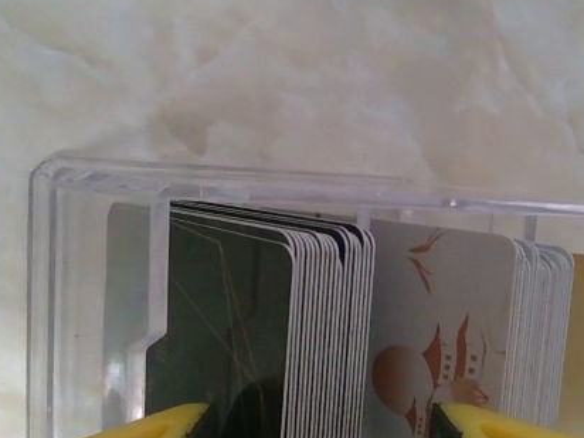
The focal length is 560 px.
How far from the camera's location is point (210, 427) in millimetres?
88

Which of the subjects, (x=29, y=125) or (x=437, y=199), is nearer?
(x=29, y=125)

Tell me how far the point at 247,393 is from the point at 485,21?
13.1cm

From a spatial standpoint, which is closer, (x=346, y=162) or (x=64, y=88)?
(x=64, y=88)

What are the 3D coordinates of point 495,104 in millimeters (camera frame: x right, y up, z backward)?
(62, 35, -167)

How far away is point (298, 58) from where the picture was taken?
140 millimetres

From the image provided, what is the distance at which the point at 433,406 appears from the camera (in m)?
0.093

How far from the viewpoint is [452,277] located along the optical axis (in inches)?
3.72

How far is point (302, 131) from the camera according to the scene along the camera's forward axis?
0.469 feet

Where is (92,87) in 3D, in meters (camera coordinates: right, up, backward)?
(-0.043, 0.028, -0.122)

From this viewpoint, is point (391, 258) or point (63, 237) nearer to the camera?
point (391, 258)

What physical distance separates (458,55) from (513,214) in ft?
0.167

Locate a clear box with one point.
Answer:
(68, 299)

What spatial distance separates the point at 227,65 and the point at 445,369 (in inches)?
3.32

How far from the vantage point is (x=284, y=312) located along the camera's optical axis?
3.22 inches

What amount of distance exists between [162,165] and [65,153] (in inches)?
0.80

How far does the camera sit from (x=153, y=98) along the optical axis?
0.419 feet

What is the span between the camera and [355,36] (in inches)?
5.74
